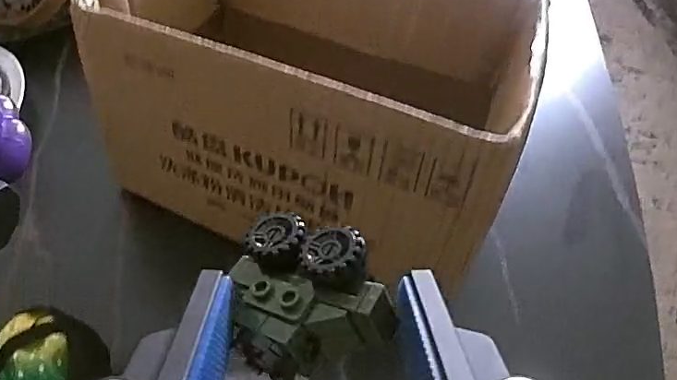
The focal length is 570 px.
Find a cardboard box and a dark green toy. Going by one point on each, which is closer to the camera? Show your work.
Cardboard box: at (410, 59), depth ~ 36.0 cm
Dark green toy: at (308, 304), depth ~ 11.3 cm
Depths: 11.3 < 36.0
Closer to the camera: dark green toy
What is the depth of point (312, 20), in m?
0.38
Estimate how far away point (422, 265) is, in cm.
27.7
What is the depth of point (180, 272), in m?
0.34
